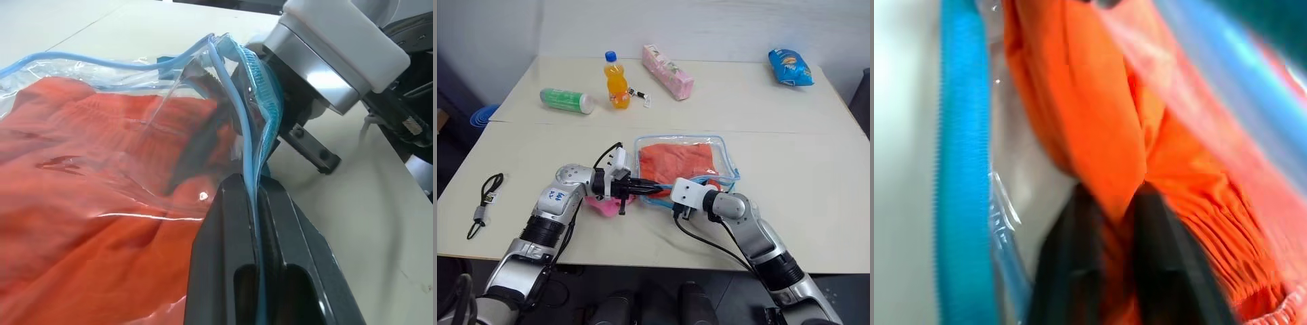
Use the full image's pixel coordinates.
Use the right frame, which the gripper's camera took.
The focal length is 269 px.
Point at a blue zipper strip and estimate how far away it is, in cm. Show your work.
Location: (962, 169)
Endpoints: (938, 163), (987, 161)
Size in pixels = sqrt((987 - 938)^2 + (163 - 161)^2) = 49 px
True size ≈ 1.3 cm
Distance = focal length * true size / size in pixels = 269 * 1.3 / 49 = 7.1 cm
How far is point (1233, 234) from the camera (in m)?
0.09
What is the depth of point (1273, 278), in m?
0.09
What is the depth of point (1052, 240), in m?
0.06
